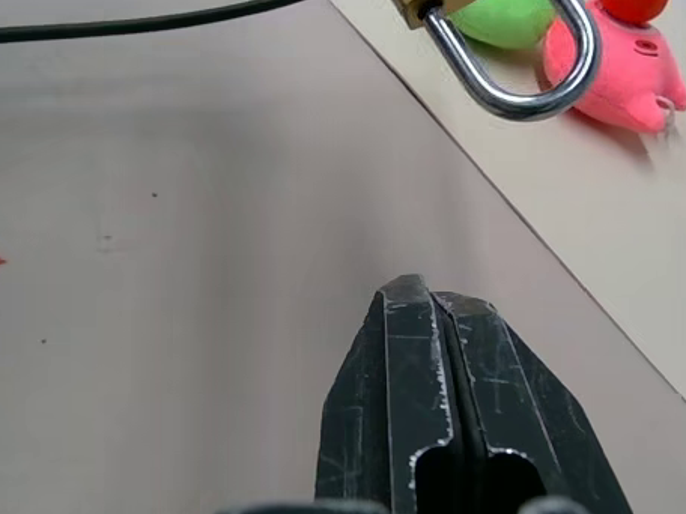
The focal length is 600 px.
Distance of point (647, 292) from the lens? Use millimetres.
Approximately 263 millimetres.
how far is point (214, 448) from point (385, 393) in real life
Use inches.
Straight line: 4.8 inches.
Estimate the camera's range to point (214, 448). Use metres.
It's roughly 0.175 metres from the lens.
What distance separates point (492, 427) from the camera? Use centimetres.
It's 6.2 centimetres away.
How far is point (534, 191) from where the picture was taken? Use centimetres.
Looks like 28.0 centimetres.
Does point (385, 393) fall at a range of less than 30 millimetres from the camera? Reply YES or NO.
NO
